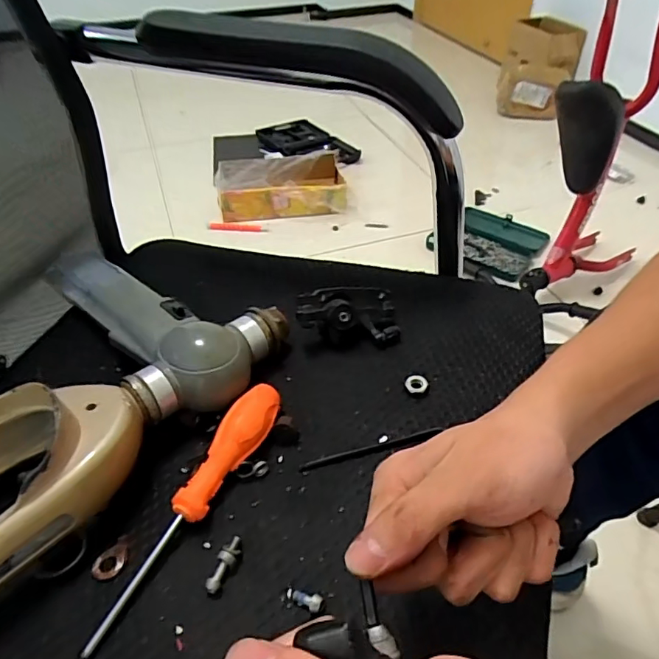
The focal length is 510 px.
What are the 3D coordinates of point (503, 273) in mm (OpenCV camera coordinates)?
(422, -135, 1236)

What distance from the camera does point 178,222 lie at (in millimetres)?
1385

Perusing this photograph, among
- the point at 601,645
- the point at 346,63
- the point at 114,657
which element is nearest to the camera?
the point at 114,657

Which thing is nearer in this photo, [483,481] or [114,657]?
[483,481]

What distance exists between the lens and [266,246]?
1.408 m

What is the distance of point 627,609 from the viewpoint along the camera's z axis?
708mm

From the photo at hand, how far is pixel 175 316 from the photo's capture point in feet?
1.378

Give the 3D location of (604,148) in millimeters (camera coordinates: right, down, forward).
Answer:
(509, -335, 946)

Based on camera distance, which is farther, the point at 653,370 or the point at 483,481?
the point at 653,370

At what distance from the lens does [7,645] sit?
0.278m

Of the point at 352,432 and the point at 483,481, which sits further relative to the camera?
the point at 352,432

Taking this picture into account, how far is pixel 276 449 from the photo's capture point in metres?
0.368

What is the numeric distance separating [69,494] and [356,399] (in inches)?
7.89

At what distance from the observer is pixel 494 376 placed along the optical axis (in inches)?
15.99

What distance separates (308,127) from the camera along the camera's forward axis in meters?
1.724

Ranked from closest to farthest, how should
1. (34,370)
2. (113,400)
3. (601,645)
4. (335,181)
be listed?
(113,400), (34,370), (601,645), (335,181)

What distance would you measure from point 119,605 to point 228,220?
1.213 meters

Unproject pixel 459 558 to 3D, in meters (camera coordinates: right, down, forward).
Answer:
(0.055, 0.096, 0.215)

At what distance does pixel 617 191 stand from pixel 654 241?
0.176m

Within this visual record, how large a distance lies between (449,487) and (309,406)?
0.650 ft

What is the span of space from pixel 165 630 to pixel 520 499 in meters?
0.206

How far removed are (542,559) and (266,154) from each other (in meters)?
1.533

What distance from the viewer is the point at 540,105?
178.0cm
